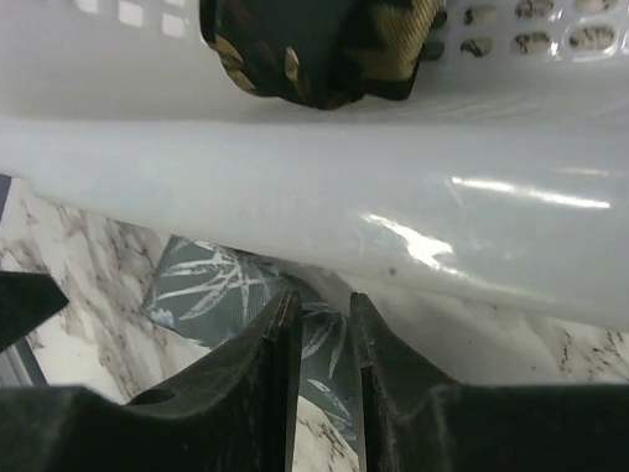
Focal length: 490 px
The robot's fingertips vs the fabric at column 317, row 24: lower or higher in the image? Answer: Lower
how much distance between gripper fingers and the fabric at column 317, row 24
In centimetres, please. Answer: approx 8.1 centimetres
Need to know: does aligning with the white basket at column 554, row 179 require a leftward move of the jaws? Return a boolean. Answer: False
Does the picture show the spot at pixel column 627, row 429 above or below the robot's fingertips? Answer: Below
